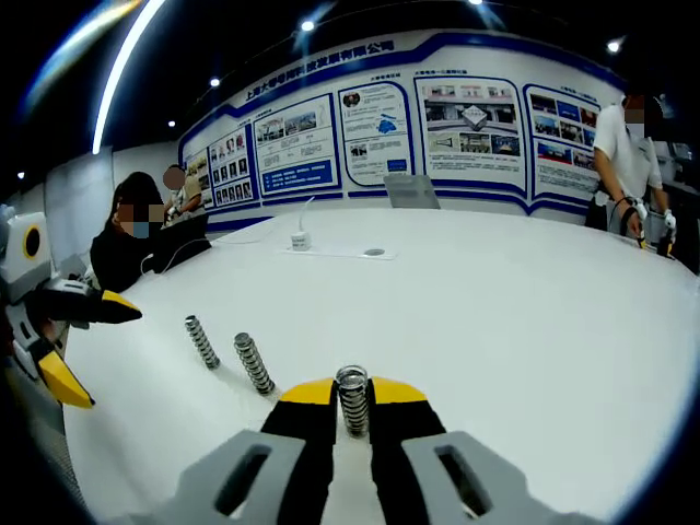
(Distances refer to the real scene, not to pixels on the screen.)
pixel [411, 305]–pixel [438, 174] distance ... 1928 mm
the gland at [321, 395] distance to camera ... can't see any gland
small coiled metal spring visible ... Y
distance camera to the back wall at [275, 83] ... 1975 mm
pixel [219, 216] distance from viewpoint ... 3275 mm
